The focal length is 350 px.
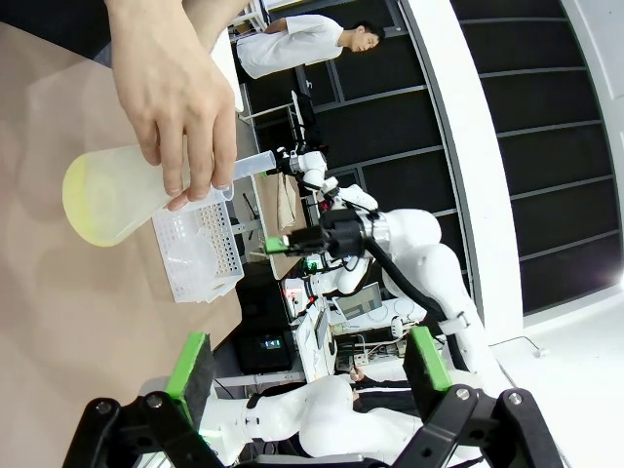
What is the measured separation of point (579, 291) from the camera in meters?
3.957

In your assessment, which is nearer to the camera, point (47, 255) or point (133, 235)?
point (47, 255)

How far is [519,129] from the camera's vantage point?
3849 millimetres

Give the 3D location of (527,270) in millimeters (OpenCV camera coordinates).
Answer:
(2892, 402, 4075)

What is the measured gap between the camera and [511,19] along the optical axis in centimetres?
362.1

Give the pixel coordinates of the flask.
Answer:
(122, 186)

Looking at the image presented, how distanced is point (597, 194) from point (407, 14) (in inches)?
143.18

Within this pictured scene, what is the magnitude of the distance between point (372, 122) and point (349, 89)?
22.24 inches

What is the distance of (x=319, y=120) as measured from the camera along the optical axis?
4612mm

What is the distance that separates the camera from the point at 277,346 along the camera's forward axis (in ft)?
8.847

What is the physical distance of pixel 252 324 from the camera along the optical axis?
2.002 meters

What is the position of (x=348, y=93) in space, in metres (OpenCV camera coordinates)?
(0.517, -1.990, 4.483)

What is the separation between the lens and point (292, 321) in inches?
74.40

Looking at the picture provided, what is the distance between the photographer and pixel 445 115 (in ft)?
13.296

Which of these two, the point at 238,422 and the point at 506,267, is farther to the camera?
the point at 506,267

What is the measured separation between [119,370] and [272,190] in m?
1.661

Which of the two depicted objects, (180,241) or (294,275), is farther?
(294,275)

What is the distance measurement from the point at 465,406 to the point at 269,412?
726 mm
